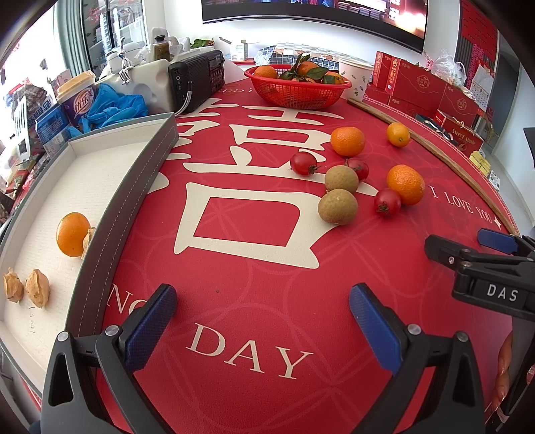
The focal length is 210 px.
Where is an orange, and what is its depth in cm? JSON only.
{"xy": [404, 180], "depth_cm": 13.4}
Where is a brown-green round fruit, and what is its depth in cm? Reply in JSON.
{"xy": [337, 207], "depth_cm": 12.7}
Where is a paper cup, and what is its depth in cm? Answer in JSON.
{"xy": [357, 71], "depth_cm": 25.9}
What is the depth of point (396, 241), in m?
0.13
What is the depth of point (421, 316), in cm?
9.8
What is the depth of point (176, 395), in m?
0.08
